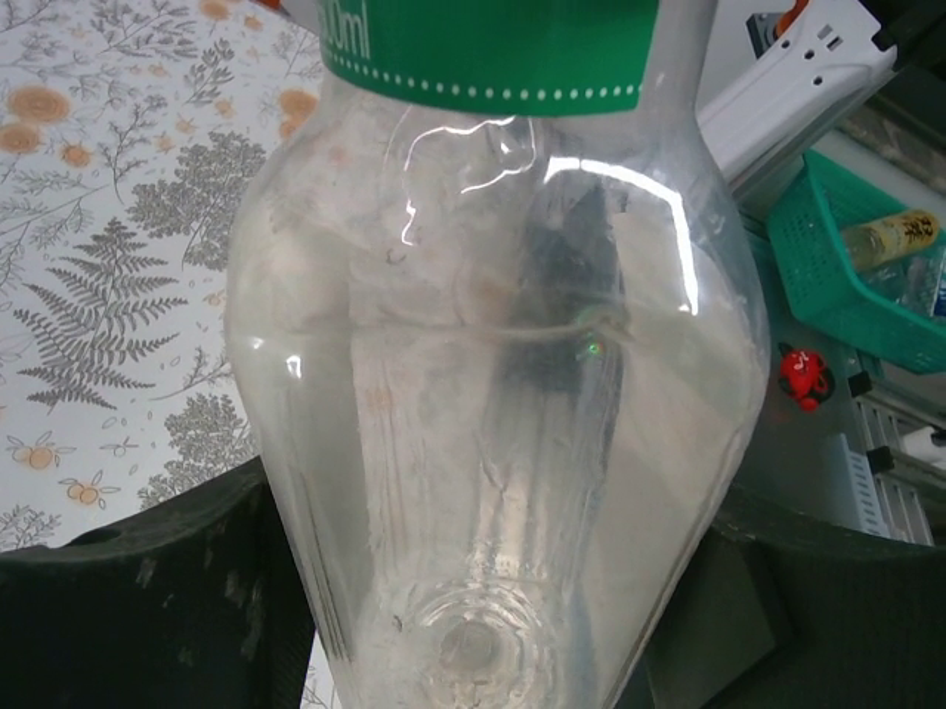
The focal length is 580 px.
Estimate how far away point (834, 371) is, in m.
0.76
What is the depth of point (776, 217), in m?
0.82
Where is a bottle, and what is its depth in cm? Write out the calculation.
Position in the image: (884, 240)
Edges: (885, 218), (900, 256)
Span in the image = sqrt((900 - 885)^2 + (256 - 218)^2) = 41 px
True span: about 5.7 cm
Depth = focal length * true span / span in the image = 580 * 5.7 / 41 = 80.6 cm
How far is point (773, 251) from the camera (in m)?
0.84
